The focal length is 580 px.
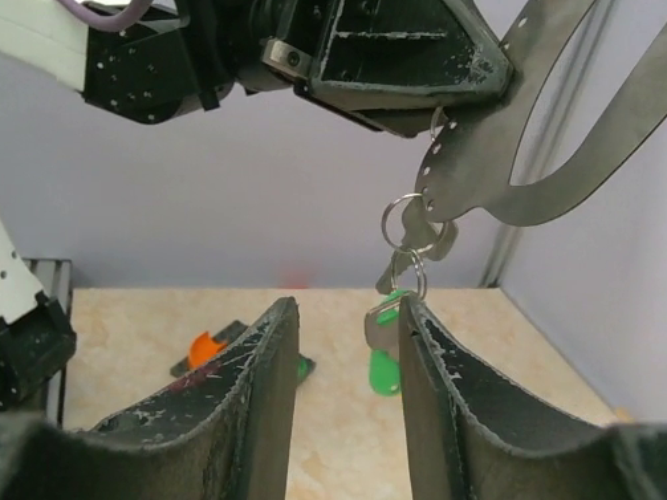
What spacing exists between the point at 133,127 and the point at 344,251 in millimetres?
384

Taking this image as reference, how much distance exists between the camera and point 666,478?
0.102 feet

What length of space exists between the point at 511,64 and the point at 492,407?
5.32 inches

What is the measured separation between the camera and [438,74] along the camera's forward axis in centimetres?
19.6

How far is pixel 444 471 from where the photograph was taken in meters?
0.08

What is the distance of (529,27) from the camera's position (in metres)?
0.18

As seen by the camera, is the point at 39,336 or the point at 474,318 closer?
the point at 39,336

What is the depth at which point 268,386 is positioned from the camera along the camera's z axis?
0.09 m

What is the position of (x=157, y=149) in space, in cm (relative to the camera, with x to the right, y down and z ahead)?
(-23.4, -13.5, 77.4)

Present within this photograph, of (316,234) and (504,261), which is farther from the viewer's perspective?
(504,261)

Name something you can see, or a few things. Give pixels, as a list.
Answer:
- keys (405,242)

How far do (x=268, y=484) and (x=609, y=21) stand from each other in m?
0.96

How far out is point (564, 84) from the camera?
91.0 centimetres

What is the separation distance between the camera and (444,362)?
0.10m

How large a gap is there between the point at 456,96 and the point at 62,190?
699 millimetres

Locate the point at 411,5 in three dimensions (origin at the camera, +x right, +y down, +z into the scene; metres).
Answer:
(0.030, -0.093, 0.213)

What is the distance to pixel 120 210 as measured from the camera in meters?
0.80

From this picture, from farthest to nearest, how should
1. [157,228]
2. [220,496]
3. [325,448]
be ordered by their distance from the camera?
[157,228] > [325,448] > [220,496]
